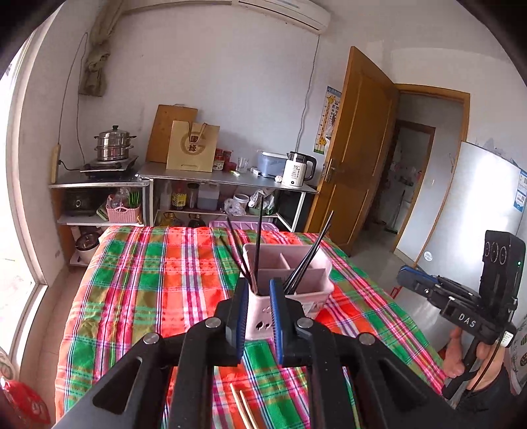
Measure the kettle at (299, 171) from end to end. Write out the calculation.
Real size ~ 23.9 cm
Edges: (296, 188), (303, 153)
Apparent size = sqrt((303 - 296)**2 + (188 - 153)**2) = 36 px
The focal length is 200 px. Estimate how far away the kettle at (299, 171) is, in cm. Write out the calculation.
Depth = focal length * real size / apparent size = 200 * 23.9 / 36 = 132.8 cm
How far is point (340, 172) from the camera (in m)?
1.437
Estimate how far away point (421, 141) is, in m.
2.205
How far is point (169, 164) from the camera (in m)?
1.148
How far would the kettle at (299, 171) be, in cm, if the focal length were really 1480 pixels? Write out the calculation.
Depth = focal length * real size / apparent size = 1480 * 23.9 / 36 = 982.6 cm
